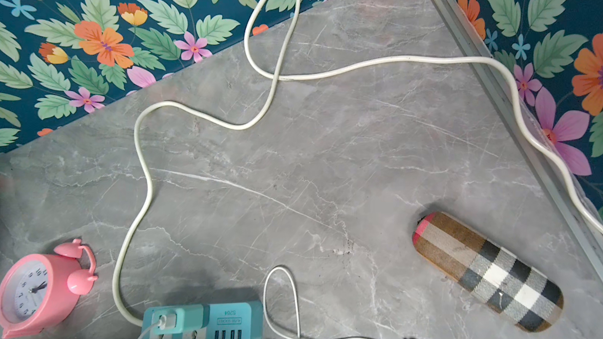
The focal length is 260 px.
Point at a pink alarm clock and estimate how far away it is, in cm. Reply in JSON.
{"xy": [44, 283], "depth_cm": 38.9}
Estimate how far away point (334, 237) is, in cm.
35.7
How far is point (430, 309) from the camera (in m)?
0.310
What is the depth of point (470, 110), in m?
0.364
